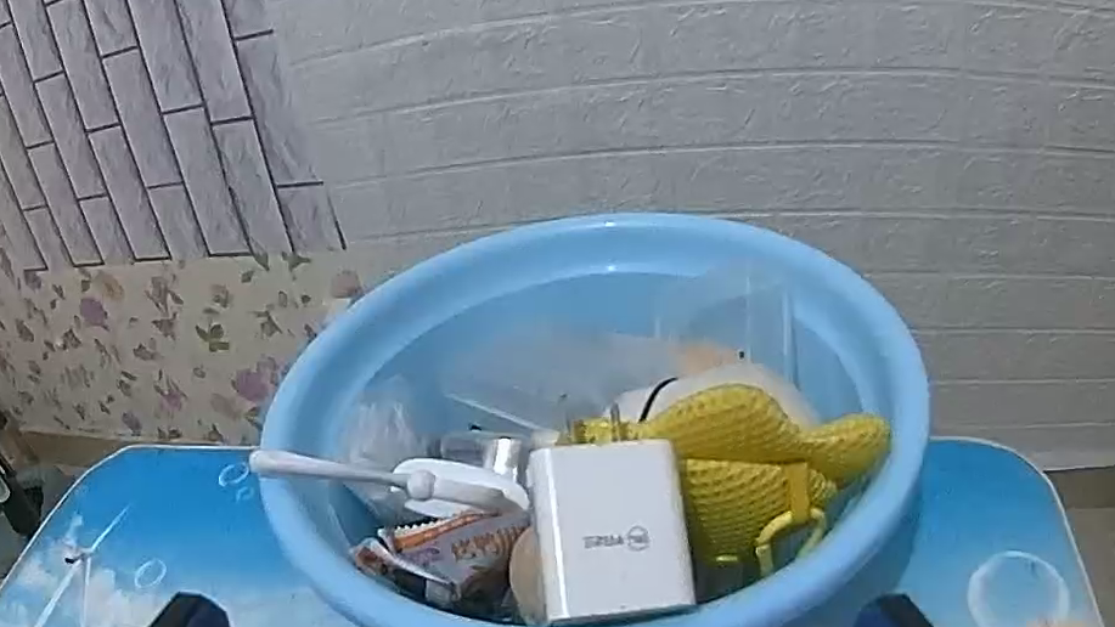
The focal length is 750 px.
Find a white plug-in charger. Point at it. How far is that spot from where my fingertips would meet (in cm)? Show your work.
Where the fingertips would meet: at (548, 585), depth ≈ 12.9 cm
White plug-in charger: at (607, 507), depth ≈ 18.2 cm
Ahead = object depth − fingertip depth = 18.2 − 12.9 = 5.3 cm
Right of the fingertips ≈ 1.5 cm
Down from the fingertips ≈ -0.5 cm
Total distance = √(ahead² + right² + down²) = √(5.3² + 1.5² + (-0.5)²) = 5.5 cm
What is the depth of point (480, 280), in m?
0.373
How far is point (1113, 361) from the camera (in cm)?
72.9
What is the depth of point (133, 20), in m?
0.722
